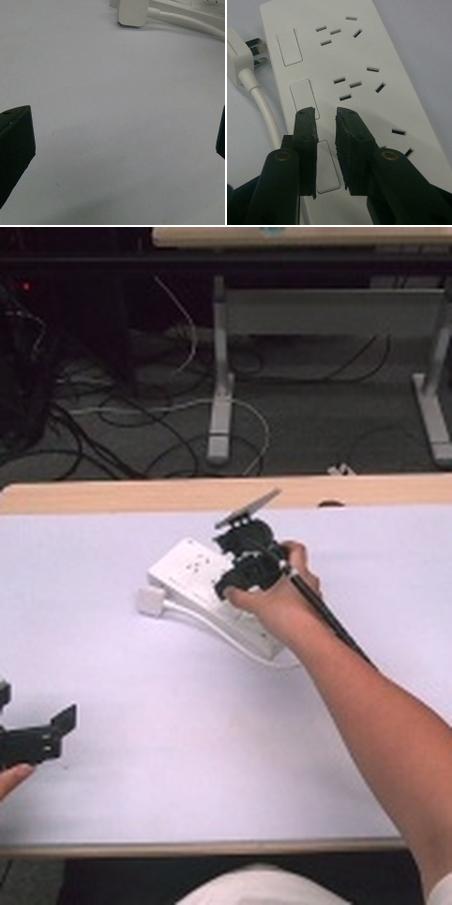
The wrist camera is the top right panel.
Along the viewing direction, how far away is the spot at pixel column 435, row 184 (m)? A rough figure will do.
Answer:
0.11 metres
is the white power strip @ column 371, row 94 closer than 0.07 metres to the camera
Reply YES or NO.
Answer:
NO
